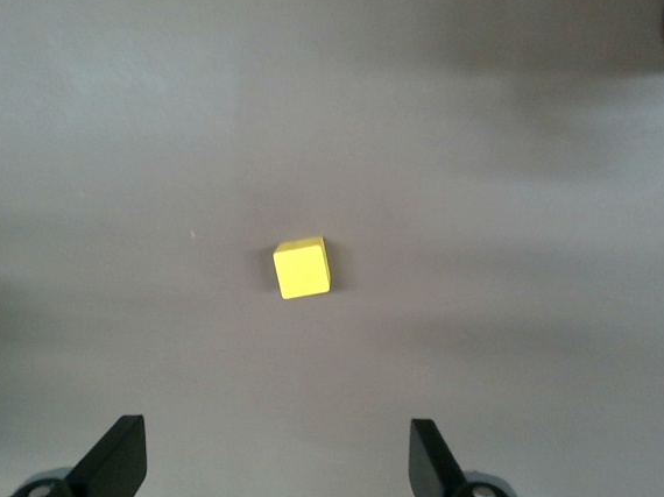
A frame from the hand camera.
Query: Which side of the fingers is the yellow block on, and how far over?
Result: right: 0.5 centimeters
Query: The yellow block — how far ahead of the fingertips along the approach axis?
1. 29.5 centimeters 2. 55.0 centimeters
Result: 1. 29.5 centimeters
